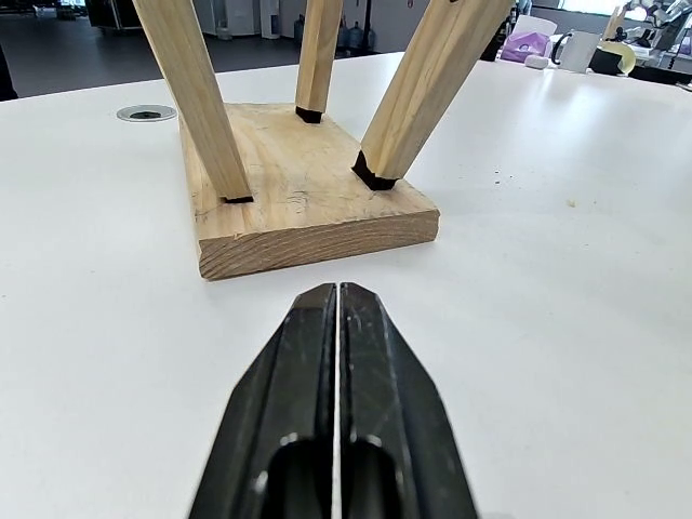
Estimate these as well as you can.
Prompt: Which of the spot at pixel (303, 76) and the spot at pixel (648, 282) is at the front, depth-wise?
Response: The spot at pixel (648, 282) is closest.

Prompt: Which of the spot at pixel (23, 319) and the spot at pixel (638, 268) is at the front, depth-wise?
Response: The spot at pixel (23, 319) is closest.

Prompt: Which of the spot at pixel (319, 48) and the spot at pixel (481, 382) is at the front, depth-wise?
Response: The spot at pixel (481, 382) is closest.

Prompt: Depth estimate for the spot at pixel (656, 473), please.
Response: The depth is 4.5 inches.

